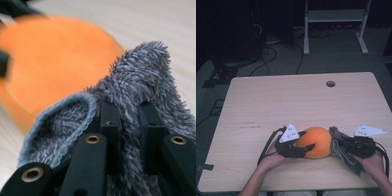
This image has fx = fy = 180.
Prompt: When you look at this photo, can you tell me which of the two, the fruit seen at x=53, y=61 or the cloth seen at x=139, y=78, is positioned farther away from the camera that took it?
A: the cloth B: the fruit
Response: B

Prompt: farther from camera: pixel x=109, y=99 than pixel x=24, y=77?
A: No B: Yes
Response: A

Prompt: Which lies at the greater depth: pixel x=127, y=18 or pixel x=56, y=140?
A: pixel x=56, y=140 B: pixel x=127, y=18
Response: B

Prompt: How far away from the viewer does pixel x=76, y=127 sit?
A: 9.3 cm B: 1.1 cm C: 4.6 cm D: 2.3 cm
Response: A

